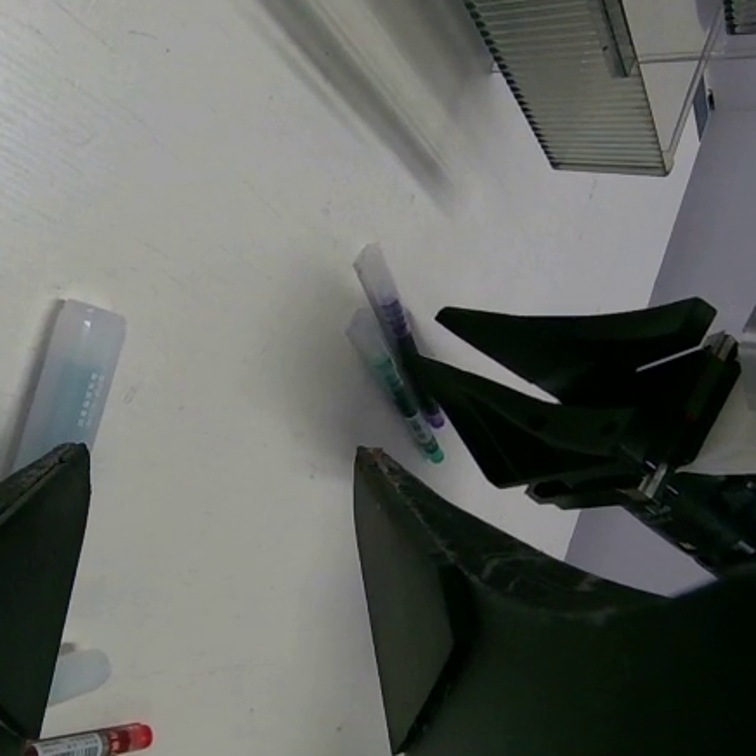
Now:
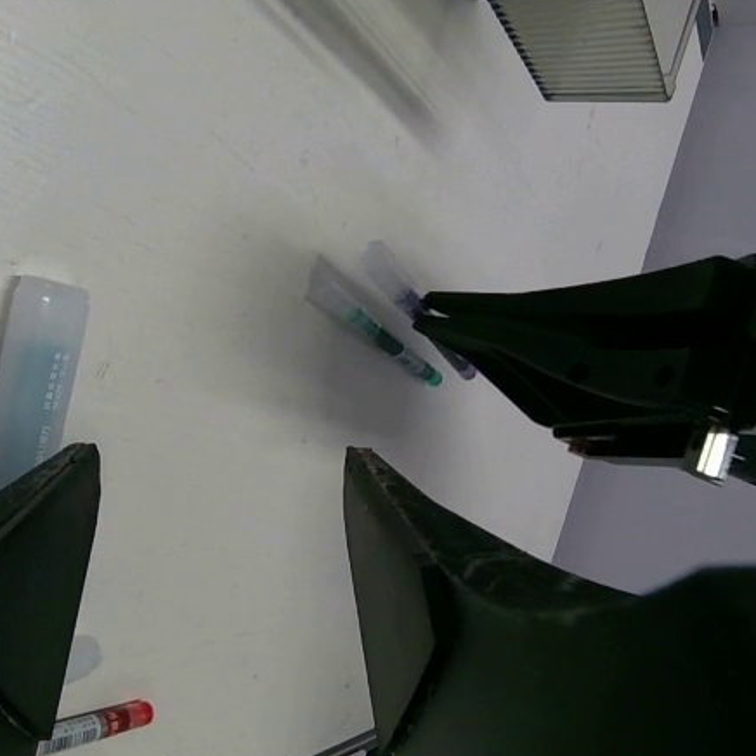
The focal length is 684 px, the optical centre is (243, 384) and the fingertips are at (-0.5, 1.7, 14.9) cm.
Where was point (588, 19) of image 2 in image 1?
[594, 98]
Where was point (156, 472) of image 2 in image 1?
[173, 496]
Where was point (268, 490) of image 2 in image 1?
[277, 523]
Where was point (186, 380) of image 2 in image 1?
[207, 410]
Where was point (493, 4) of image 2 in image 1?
[508, 79]
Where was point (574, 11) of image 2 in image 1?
[581, 90]
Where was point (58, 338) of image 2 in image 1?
[94, 360]
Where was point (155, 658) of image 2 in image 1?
[158, 681]
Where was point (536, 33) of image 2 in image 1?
[546, 108]
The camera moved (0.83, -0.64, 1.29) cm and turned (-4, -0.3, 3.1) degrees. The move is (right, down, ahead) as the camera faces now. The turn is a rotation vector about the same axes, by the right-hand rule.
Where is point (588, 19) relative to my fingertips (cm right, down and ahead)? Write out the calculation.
Match in image 1: (594, 98)
Lens distortion: small
Corrected for the turn = (594, 98) rotated by (4, 0.3, -3.1) degrees = (593, 20)
Shift in x = 593 - 588 = 5 px, too small to triangulate
Depth by eye ≈ 23.2 cm
Right of the camera ≈ 11.9 cm
Down from the camera ≈ -12.6 cm
Offset = (right, down, depth) - fingertips = (11.9, -12.6, 23.2) - (-0.5, 1.7, 14.9) = (12.4, -14.3, 8.3) cm
Between the fingers? no
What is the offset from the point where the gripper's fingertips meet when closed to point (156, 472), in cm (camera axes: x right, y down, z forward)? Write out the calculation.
Match in image 1: (173, 496)
Lens distortion: small
Corrected for the turn = (173, 496) rotated by (4, 0.3, -3.1) degrees = (182, 451)
Shift in x = 182 - 156 = 26 px
Pixels from centre = 182 - 243 = -61 px
Depth = (focal length · move right - pixels from centre · move ahead) / shift = (684 · 0.83 - (-61) · 1.29) / 26 = (567.72 - (-78.69)) / 26 = 646.41 / 26 = 24.9 cm
Right of the camera = (x - centre x) · depth / focal length = (156 - 243) · 24.9 / 684 = -3.2 cm
Down from the camera = (y - centre y) · depth / focal length = (472 - 384) · 24.9 / 684 = 3.2 cm
Offset = (right, down, depth) - fingertips = (-3.2, 3.2, 24.9) - (-0.5, 1.7, 14.9) = (-2.7, 1.5, 10.0) cm
Between the fingers? no
